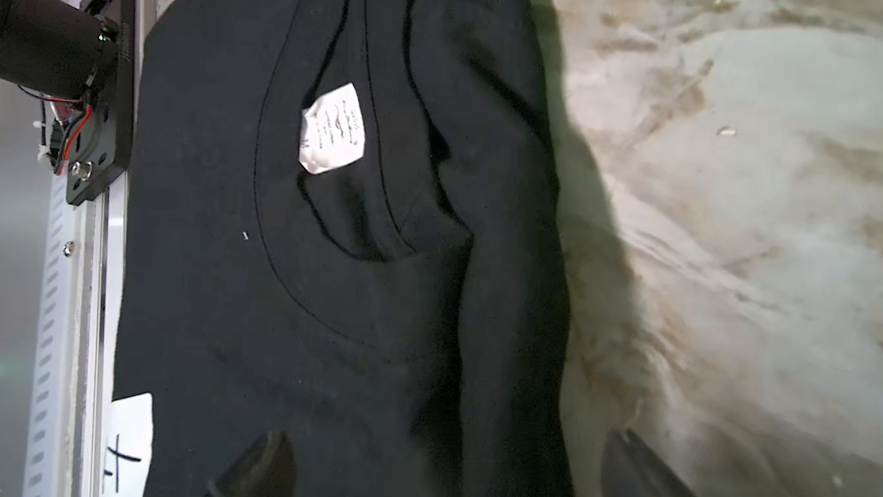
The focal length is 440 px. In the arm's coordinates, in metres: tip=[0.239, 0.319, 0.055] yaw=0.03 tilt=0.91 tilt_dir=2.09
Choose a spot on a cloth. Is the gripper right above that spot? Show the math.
Cloth: at (347, 307)
Where the gripper would land: (486, 442)
Offset right in the image ≈ -0.053 m
Offset up in the image ≈ 0.033 m
Image right, in the arm's axes = (cos(yaw), sin(yaw)) = (cos(0.03), sin(0.03)) = (1.000, 0.030)
Image up, in the arm's axes = (-sin(yaw), cos(yaw)) = (-0.030, 1.000)
Move = offset right × image right + offset up × image up = -0.053 × (1.000, 0.030) + 0.033 × (-0.030, 1.000) = (-0.054, 0.031) m
Goal = tip + move = (0.239, 0.319) + (-0.054, 0.031) = (0.185, 0.350) m
Distance to move = √((-0.054)² + 0.031²) = 0.062 m
Lined up (within 0.02 m)? 0.062 ≥ 0.02, so no
